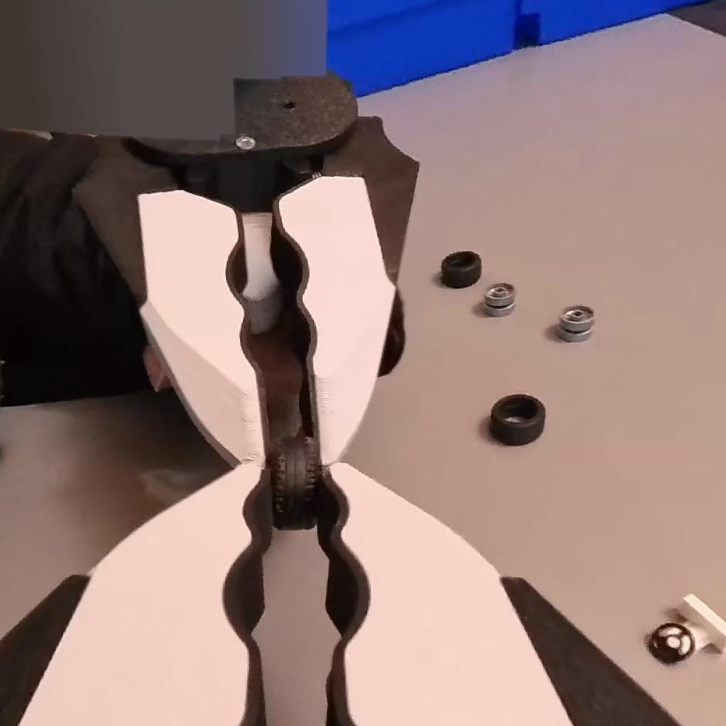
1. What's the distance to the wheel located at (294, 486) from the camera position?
About 5 inches.
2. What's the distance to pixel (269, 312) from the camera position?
About 9 inches.
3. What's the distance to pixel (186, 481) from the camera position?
About 10 inches.
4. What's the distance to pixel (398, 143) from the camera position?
About 21 inches.
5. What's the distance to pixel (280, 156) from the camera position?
About 8 inches.
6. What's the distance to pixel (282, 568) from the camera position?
About 9 inches.
